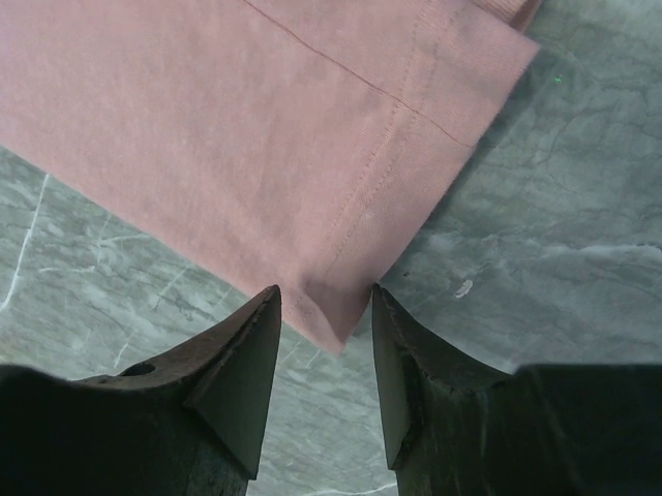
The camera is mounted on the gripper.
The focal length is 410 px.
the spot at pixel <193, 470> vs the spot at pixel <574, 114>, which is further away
the spot at pixel <574, 114>
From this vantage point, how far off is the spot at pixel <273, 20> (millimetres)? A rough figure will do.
~117 millimeters
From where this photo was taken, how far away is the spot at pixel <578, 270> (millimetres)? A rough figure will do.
~130 millimeters
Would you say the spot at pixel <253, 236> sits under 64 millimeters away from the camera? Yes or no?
no
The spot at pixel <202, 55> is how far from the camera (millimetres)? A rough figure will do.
~130 millimeters
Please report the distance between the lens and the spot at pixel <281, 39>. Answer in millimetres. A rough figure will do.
~118 millimeters
